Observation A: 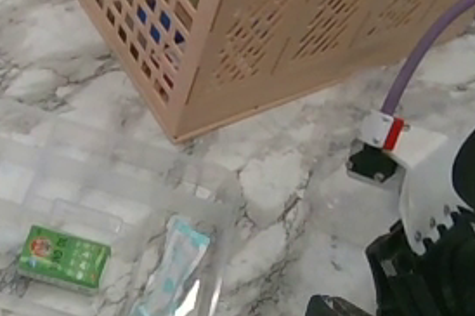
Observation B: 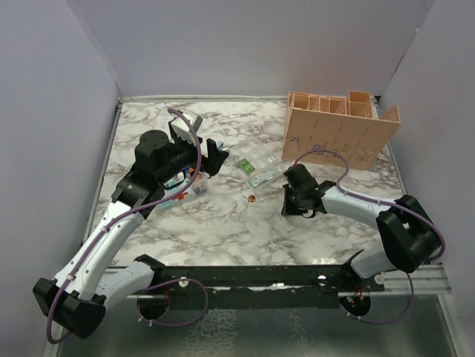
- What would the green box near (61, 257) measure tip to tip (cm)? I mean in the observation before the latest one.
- 5.6 centimetres
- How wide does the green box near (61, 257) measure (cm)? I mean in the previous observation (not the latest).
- 3.6 centimetres
